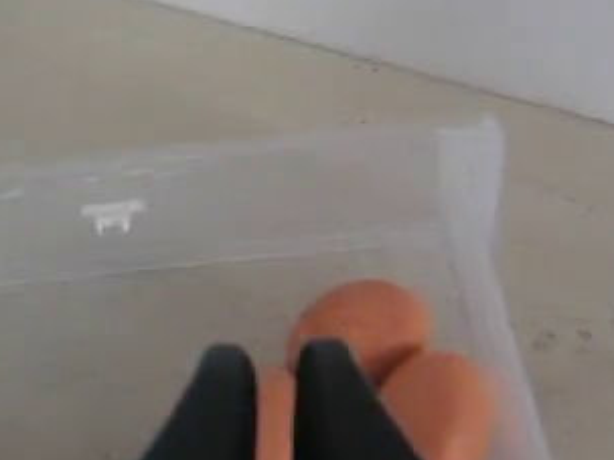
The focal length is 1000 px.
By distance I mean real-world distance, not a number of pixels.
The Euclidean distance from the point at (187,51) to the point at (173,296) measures 18.8 centimeters.
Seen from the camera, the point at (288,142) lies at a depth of 42.4 centimeters.
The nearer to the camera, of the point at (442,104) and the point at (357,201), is the point at (357,201).
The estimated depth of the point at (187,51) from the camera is 58.7 centimeters.
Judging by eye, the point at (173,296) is 45.8 centimeters from the camera.
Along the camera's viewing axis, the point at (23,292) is 46.6 centimeters out.
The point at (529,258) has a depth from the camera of 45.9 centimeters.
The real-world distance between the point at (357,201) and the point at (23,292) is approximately 16.1 centimeters.
